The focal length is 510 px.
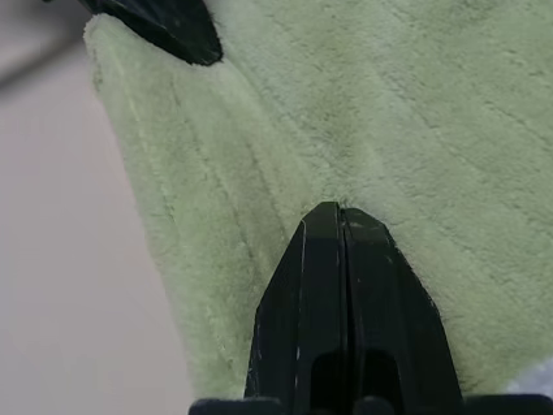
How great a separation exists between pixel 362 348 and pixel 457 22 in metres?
0.134

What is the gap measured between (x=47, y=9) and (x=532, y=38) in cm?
18.3

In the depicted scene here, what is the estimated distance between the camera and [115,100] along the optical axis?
7.38 inches

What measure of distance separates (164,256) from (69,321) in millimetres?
36

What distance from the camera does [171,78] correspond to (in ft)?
0.643

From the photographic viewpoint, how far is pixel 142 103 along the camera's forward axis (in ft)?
0.602

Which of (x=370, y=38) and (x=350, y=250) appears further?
(x=370, y=38)

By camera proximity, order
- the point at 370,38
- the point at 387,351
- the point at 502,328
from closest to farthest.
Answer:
1. the point at 387,351
2. the point at 502,328
3. the point at 370,38

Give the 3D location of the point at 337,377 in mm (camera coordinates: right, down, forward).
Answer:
(12, 33, 102)

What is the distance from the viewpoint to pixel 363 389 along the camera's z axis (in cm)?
10.3

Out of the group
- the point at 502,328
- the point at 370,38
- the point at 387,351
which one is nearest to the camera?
the point at 387,351

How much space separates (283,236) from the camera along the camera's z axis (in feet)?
0.533

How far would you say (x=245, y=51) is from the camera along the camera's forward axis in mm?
207

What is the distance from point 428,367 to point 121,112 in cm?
13.9

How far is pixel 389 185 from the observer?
166 mm

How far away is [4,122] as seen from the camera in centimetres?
16.6

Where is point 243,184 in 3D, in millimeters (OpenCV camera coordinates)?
(-10, -8, 168)

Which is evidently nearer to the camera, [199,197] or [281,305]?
[281,305]

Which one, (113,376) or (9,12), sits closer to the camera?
(113,376)

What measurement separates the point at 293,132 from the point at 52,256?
0.288ft

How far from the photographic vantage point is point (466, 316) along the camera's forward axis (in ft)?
0.462

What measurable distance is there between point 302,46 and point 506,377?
0.135 metres

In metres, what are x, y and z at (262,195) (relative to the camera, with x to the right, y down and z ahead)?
(-0.004, -0.004, 0.168)
